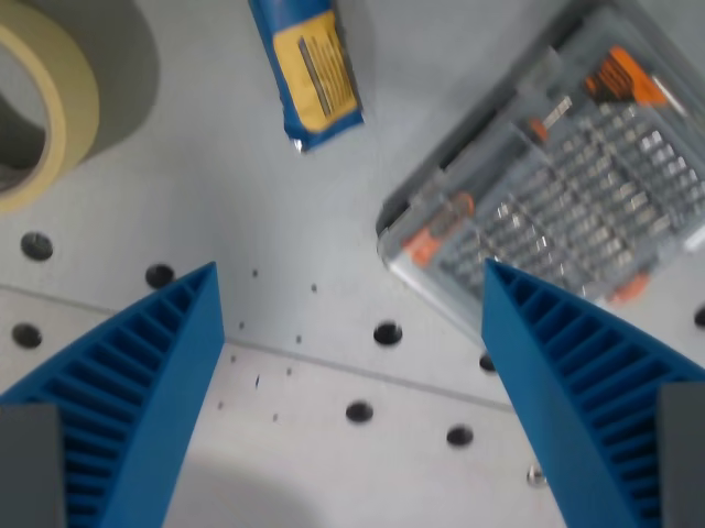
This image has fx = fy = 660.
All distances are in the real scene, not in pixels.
Input: Please compute the straight-line distance between the spot at pixel (674, 327) and the spot at pixel (392, 138).
Output: Roughly 212 mm
Input: Tell me the distance from the camera to the grey table @ (220, 210). (Use missing if it's out of view.)
Output: Roughly 376 mm
Input: Give an estimate of the distance between the spot at pixel (663, 272) and the spot at pixel (213, 173).
Output: Roughly 267 mm
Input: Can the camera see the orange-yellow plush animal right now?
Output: No
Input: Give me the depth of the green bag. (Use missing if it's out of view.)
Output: missing
Input: Tell me how far into the scene the blue bag sits, measured from the camera. (Use missing if it's out of view.)
Output: Roughly 318 mm
